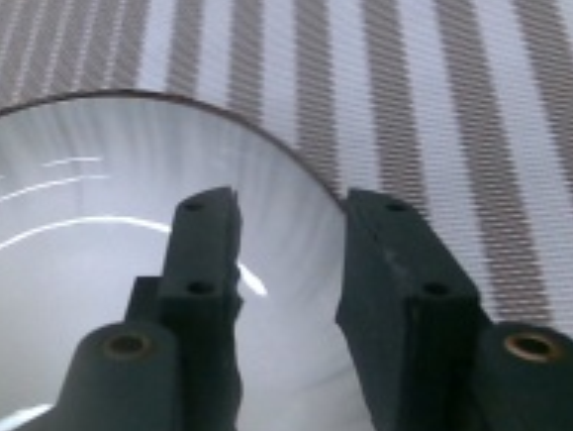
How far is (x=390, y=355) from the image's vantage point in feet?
0.27

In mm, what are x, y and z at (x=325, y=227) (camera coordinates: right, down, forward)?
(8, 2, 134)

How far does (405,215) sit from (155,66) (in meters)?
0.15

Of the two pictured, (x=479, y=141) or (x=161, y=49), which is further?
(x=161, y=49)

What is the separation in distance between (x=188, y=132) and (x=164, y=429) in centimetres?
11.6

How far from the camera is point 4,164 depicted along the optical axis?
0.587ft

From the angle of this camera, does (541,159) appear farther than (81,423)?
Yes

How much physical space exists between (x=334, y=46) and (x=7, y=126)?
0.10 m

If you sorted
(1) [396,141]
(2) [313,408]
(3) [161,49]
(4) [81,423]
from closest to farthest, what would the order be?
(4) [81,423] < (2) [313,408] < (1) [396,141] < (3) [161,49]

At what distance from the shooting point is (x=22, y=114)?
17.6cm

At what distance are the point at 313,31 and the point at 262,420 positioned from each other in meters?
0.13

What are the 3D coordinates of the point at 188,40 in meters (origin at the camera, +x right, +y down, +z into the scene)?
(-0.035, -0.063, 0.227)

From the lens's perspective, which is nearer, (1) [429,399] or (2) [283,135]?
(1) [429,399]

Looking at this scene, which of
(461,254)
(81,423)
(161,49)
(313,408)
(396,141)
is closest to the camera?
(81,423)

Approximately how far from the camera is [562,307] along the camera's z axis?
15.1 cm

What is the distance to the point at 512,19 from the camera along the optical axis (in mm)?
198

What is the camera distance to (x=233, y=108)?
205 mm

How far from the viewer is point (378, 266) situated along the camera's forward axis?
8.6 cm

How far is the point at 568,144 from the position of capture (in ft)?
0.56

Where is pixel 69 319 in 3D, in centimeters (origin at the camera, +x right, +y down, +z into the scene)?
(-6.0, 2.8, 17.3)

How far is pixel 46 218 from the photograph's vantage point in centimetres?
18.1

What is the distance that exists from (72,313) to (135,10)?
127 mm

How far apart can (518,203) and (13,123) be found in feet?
0.45
